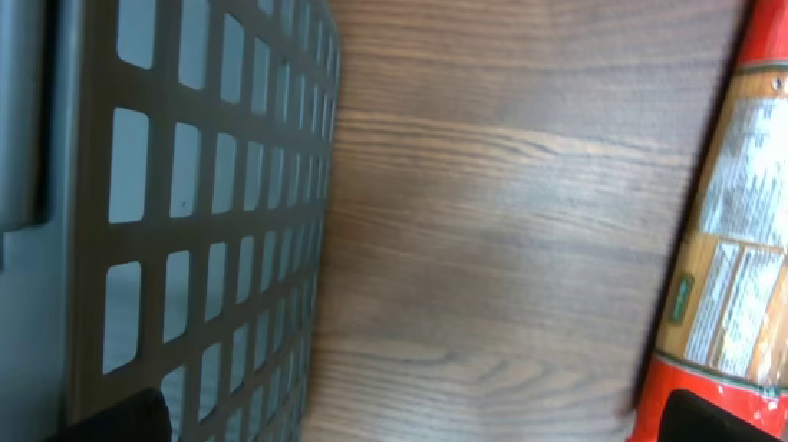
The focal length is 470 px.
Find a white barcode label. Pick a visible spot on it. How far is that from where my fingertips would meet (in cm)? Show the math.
Where the fingertips would meet: pixel (400, 416), depth ≈ 9.5 cm
White barcode label: pixel (765, 157), depth ≈ 26.3 cm
Forward = object depth - fingertip depth = 26.3 - 9.5 = 16.8 cm
Right of the fingertips ≈ 20.6 cm
Down from the fingertips ≈ -8.7 cm
Distance = √(forward² + right² + down²) = √(16.8² + 20.6² + (-8.7)²) = 28.0 cm
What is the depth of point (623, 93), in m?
0.303
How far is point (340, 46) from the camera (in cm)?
32.9
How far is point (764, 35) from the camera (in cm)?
26.5
